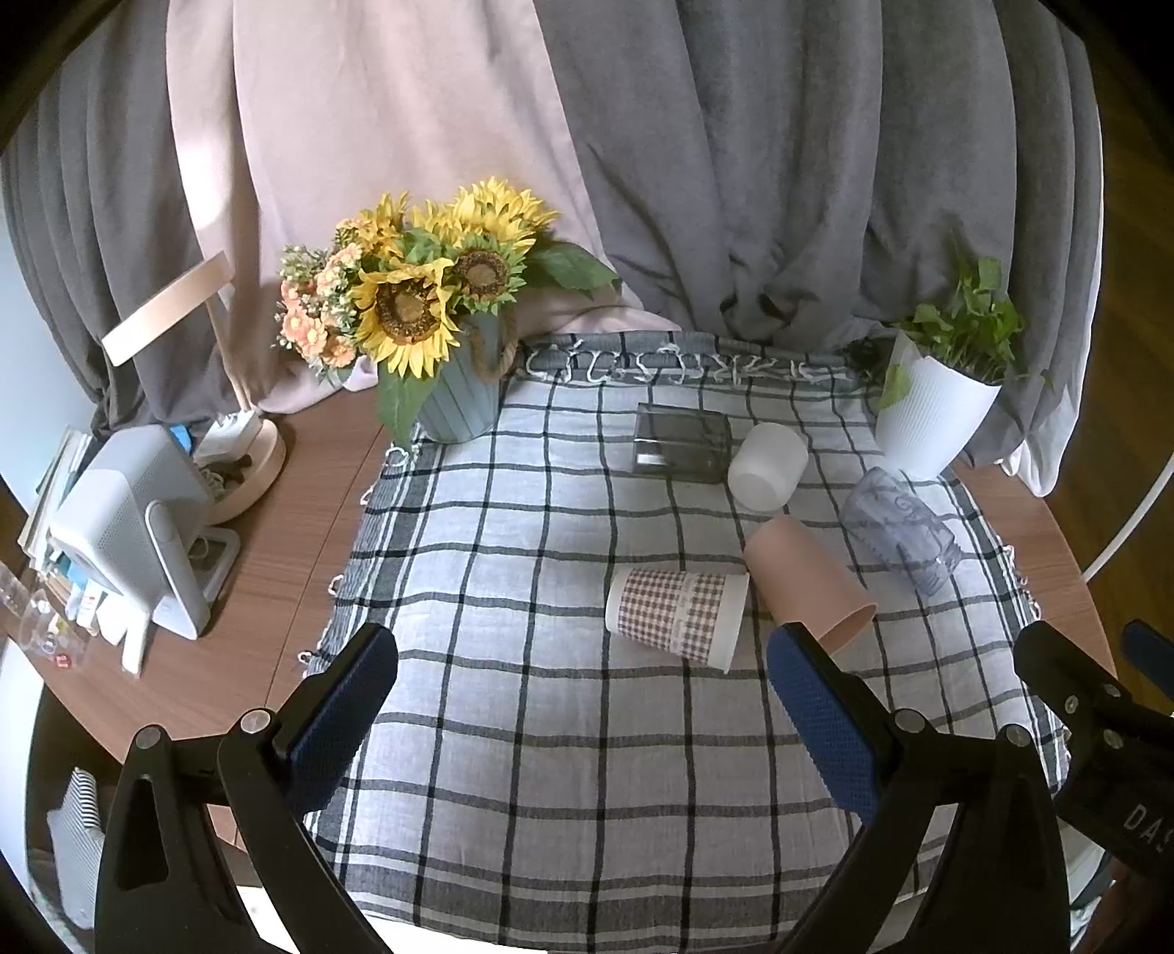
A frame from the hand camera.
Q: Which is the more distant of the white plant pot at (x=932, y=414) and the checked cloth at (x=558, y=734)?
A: white plant pot
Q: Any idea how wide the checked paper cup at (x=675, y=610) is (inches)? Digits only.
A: 2.2
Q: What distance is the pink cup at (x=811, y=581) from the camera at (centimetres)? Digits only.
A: 28.7
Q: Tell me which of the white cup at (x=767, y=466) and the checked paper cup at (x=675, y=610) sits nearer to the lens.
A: checked paper cup
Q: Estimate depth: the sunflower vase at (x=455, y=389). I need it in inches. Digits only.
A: 17.1
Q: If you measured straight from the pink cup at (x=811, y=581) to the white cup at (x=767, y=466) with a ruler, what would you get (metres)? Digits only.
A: 0.124
